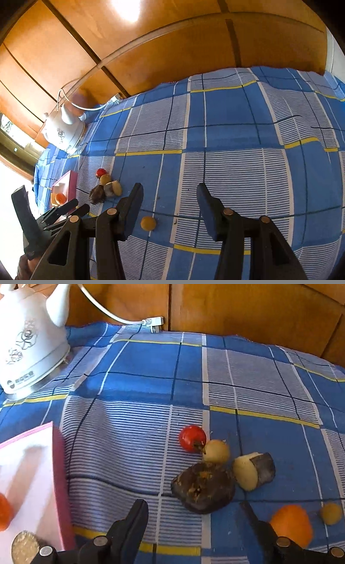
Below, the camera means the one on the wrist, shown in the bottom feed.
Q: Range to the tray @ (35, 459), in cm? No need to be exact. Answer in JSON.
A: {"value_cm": 17}
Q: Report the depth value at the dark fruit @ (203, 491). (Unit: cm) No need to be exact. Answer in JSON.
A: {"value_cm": 14}
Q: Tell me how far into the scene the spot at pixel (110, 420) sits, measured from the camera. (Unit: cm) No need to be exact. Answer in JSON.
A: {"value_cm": 21}
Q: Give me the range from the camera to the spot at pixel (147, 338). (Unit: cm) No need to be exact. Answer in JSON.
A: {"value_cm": 33}
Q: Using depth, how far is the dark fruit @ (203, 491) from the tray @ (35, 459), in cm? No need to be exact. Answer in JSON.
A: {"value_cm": 18}
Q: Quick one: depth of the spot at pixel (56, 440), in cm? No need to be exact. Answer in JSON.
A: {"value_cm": 16}
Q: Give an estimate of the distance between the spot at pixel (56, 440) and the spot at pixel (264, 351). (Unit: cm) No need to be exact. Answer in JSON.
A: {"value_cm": 36}
